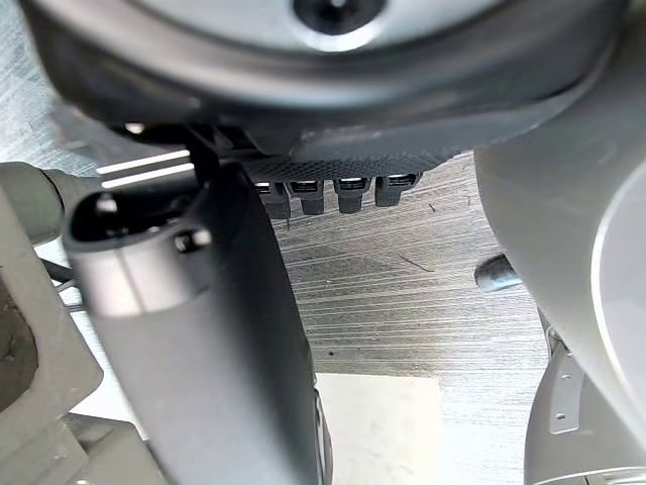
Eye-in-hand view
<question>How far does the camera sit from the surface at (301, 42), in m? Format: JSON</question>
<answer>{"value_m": 0.04}</answer>
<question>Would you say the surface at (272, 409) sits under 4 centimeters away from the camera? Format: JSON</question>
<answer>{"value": false}</answer>
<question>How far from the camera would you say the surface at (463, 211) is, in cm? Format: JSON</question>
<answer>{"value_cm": 57}</answer>
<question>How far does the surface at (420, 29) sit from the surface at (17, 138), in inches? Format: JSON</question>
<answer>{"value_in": 47}</answer>
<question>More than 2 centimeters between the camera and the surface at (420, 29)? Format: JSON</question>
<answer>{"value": true}</answer>
